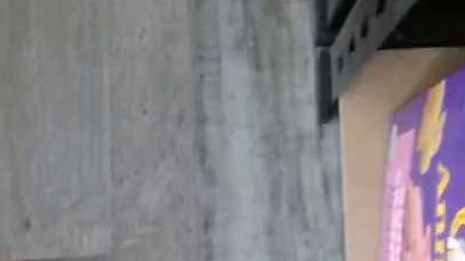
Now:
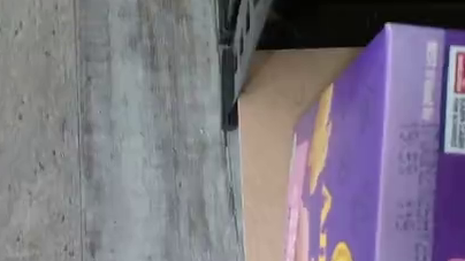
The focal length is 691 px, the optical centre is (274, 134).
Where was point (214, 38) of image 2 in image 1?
[310, 41]
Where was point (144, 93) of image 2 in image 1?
[250, 90]
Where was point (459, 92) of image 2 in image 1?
out of view
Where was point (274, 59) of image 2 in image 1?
[373, 58]
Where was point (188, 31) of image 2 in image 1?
[288, 34]
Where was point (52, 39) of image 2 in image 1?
[170, 43]
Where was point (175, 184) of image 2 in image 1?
[277, 171]
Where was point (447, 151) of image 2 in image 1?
out of view
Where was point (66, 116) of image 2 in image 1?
[182, 110]
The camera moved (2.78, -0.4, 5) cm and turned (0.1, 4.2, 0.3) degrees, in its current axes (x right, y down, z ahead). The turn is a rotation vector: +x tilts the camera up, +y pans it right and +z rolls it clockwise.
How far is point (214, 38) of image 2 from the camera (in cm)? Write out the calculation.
Match in image 1: (310, 41)
Lens distortion: small
With the camera's turn undone = (310, 41) rotated by (-0.1, -4.2, -0.3) degrees = (259, 42)
Parallax in x = 259 - 214 = 45 px
Pixels from centre = 259 - 274 = -15 px
Depth = (focal length * move right - pixels from centre * move ahead) / parallax = (691 * 2.78 - (-15) * 5) / 45 = (1920.98 - (-75)) / 45 = 1995.98 / 45 = 44.4 cm
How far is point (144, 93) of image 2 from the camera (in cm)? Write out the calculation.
Match in image 1: (250, 90)
Lens distortion: small
With the camera's turn undone = (250, 90) rotated by (-0.1, -4.2, -0.3) degrees = (199, 91)
Parallax in x = 199 - 144 = 55 px
Pixels from centre = 199 - 274 = -75 px
Depth = (focal length * move right - pixels from centre * move ahead) / parallax = (691 * 2.78 - (-75) * 5) / 55 = (1920.98 - (-375)) / 55 = 2295.98 / 55 = 41.7 cm
